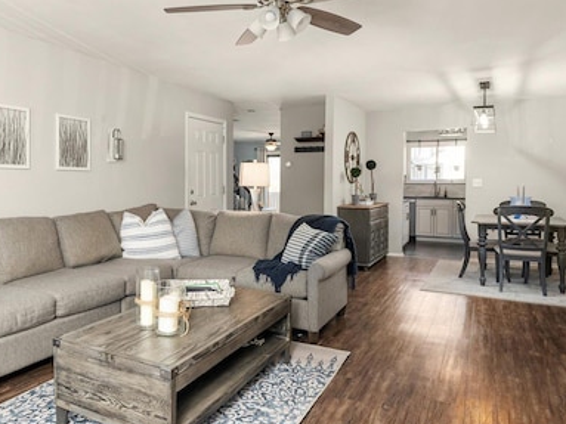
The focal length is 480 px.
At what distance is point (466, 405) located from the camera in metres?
2.80

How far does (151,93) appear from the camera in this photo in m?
5.14

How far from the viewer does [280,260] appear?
3.98 meters

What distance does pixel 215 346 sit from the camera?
227cm

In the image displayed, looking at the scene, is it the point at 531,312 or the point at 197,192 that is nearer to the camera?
the point at 531,312

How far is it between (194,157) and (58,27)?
2.75m

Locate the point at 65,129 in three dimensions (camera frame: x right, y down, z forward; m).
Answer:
(-1.95, -0.74, 4.05)

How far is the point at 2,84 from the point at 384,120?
5.89 meters

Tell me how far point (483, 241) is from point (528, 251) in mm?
432

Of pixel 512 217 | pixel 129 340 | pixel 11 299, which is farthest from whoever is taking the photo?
pixel 512 217

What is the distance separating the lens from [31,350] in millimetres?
2756

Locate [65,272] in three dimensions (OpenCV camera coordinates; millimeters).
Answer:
(-1650, 461, 3468)

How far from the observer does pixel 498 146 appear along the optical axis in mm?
7521

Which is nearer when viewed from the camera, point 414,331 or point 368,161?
point 414,331

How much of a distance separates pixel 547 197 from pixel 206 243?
5204mm

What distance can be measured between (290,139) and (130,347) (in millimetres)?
5720

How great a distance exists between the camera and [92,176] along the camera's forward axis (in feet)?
14.4

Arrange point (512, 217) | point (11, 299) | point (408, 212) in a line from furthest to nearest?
point (408, 212)
point (512, 217)
point (11, 299)

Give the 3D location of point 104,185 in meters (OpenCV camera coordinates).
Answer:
(-1.78, -0.26, 4.57)

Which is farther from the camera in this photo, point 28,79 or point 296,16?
point 28,79

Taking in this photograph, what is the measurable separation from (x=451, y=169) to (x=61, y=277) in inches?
314

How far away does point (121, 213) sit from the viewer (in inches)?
175

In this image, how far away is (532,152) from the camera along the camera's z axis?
7359 millimetres
